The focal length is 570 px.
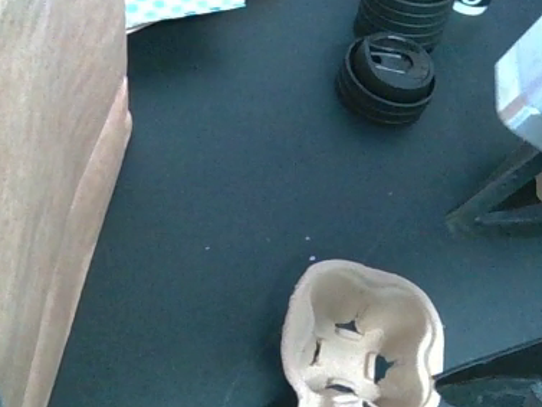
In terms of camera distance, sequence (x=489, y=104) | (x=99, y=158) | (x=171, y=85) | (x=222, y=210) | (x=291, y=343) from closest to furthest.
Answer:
1. (x=291, y=343)
2. (x=99, y=158)
3. (x=222, y=210)
4. (x=171, y=85)
5. (x=489, y=104)

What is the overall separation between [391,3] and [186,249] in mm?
303

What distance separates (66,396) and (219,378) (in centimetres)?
9.5

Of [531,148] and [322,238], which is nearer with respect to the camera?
[531,148]

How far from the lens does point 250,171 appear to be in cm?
46.0

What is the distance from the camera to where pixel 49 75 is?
0.225m

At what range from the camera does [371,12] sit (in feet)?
1.811

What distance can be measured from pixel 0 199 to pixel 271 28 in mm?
426

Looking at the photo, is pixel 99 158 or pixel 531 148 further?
pixel 99 158

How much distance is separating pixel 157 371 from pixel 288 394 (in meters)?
0.087

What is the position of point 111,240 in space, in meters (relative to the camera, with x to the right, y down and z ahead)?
(-0.114, 0.027, 0.399)

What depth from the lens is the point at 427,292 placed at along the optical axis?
43.4 centimetres

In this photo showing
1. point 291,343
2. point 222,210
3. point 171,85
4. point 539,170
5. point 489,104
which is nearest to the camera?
point 539,170

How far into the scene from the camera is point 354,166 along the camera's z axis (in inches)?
19.17

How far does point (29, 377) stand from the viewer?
27.7 centimetres

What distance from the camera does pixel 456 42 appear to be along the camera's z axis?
0.614 m

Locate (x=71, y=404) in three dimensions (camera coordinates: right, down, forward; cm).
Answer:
(-12.2, 12.2, 33.4)

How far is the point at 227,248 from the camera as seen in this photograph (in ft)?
1.367

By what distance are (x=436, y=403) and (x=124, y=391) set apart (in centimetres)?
19.3

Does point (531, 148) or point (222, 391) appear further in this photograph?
point (222, 391)

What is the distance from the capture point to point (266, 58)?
535 mm

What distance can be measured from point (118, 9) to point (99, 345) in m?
0.208

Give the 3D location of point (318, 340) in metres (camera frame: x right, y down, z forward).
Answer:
(0.033, 0.095, 0.388)
